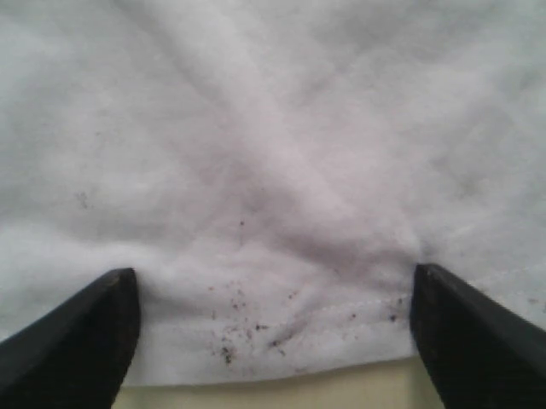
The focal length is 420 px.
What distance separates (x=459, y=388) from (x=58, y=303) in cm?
10.5

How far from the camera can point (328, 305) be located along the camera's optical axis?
124 mm

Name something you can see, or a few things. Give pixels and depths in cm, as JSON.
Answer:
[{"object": "speckled hem", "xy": [273, 319], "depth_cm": 12.2}]

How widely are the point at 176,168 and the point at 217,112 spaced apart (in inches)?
0.78

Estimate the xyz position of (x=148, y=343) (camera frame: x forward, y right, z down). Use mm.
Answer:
(125, -36, 47)

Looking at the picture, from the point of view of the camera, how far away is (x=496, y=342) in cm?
8.0

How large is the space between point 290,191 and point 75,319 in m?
0.06

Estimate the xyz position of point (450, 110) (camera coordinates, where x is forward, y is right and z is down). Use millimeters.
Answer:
(115, 48, -20)

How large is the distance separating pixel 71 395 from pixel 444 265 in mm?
99

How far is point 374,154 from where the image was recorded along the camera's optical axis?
11.8 centimetres

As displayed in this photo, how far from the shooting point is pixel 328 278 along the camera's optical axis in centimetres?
12.3

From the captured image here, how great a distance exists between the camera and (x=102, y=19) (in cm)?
11.1

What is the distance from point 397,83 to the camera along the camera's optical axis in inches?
4.60

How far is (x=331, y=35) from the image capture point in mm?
112

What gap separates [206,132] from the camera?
118 millimetres
